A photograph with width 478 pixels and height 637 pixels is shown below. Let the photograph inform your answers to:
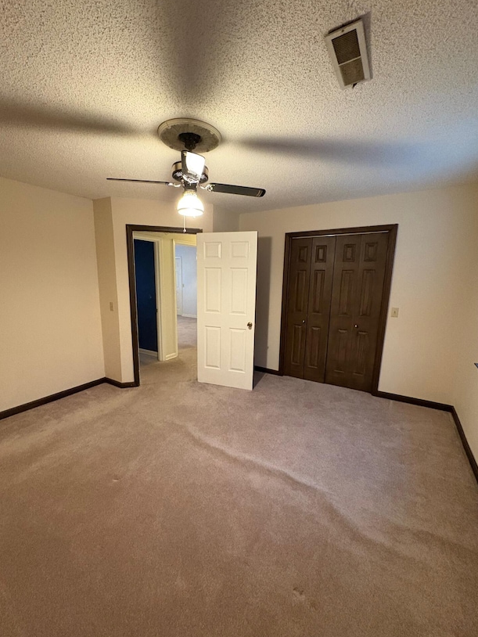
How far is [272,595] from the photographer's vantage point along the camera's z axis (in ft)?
4.04

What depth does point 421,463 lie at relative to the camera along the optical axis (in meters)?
2.12

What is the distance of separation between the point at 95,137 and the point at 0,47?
71 centimetres

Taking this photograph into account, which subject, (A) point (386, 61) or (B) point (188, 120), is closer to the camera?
(A) point (386, 61)

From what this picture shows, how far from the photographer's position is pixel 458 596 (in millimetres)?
1236

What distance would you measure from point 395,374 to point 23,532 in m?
3.56

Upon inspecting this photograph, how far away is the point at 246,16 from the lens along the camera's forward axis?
0.97 m

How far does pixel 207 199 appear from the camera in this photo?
3196 mm

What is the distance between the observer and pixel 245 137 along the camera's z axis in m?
1.80

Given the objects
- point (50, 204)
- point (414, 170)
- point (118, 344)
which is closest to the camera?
point (414, 170)

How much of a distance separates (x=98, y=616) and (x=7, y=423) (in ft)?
7.25

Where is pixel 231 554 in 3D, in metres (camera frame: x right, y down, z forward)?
(-0.04, 1.27, 1.41)

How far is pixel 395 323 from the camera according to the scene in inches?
122

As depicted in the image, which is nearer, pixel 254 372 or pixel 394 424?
pixel 394 424

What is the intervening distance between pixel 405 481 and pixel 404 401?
143 centimetres

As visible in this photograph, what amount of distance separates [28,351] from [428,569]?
12.0ft

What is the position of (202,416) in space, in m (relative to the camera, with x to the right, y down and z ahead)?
(-0.39, 1.03, 2.77)

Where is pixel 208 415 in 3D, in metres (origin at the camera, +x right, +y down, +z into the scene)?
(-0.32, 1.03, 2.80)

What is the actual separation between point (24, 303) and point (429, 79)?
3589 mm

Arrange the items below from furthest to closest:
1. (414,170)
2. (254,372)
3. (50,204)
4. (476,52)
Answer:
(254,372), (50,204), (414,170), (476,52)

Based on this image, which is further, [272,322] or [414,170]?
[272,322]

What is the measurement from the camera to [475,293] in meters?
2.62

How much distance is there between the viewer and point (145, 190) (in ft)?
9.34
